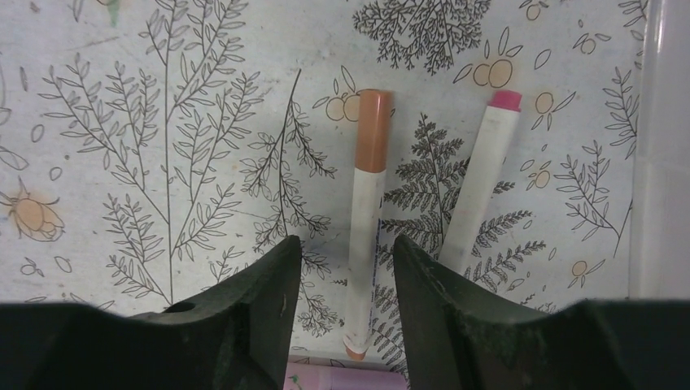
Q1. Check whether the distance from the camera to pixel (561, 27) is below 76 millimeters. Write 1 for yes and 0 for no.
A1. 0

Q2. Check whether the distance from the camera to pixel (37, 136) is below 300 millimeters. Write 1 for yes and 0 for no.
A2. 1

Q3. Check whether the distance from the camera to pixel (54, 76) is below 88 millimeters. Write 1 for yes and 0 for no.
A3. 0

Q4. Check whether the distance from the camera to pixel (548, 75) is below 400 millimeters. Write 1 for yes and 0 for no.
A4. 1

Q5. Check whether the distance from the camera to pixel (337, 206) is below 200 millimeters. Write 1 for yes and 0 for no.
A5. 1

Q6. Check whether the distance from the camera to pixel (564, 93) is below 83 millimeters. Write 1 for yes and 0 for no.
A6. 0

